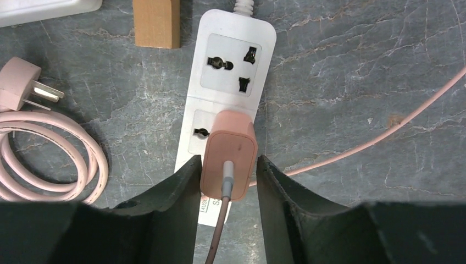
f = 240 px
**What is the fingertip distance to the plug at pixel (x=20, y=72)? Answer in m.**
0.154 metres

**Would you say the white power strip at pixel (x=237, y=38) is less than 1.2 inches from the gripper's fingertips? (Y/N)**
N

